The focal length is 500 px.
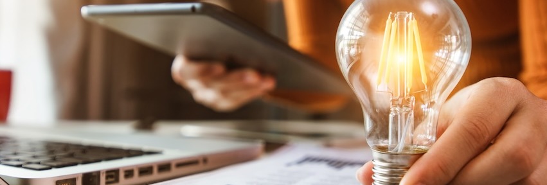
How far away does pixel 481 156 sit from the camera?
274 mm

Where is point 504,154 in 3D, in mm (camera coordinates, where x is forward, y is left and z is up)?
(267, -119, -32)

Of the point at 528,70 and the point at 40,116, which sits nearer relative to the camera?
the point at 528,70

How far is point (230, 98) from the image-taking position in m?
0.89

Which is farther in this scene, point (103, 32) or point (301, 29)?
point (103, 32)

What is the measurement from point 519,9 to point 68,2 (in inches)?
46.9

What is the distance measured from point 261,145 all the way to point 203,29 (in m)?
0.15

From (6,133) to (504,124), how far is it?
0.56 meters

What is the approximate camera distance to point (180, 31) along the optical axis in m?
0.50

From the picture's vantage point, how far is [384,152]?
0.93 feet

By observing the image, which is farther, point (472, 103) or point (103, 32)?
point (103, 32)

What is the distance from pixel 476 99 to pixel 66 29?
1396 mm

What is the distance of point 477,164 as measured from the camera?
27cm

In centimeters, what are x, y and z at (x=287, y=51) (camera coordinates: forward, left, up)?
(53, -1, 4)

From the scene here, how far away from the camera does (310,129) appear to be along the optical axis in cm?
96

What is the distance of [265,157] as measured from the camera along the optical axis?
0.55 metres

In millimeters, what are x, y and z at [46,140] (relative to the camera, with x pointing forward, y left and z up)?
(496, 233, -49)

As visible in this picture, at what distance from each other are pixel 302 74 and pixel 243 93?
0.58ft

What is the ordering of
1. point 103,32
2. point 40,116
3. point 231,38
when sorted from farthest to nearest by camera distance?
point 103,32 > point 40,116 > point 231,38

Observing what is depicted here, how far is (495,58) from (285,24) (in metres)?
1.18

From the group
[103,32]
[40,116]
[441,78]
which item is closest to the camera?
[441,78]

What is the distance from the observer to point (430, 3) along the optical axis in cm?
31

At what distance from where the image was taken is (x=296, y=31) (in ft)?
3.85
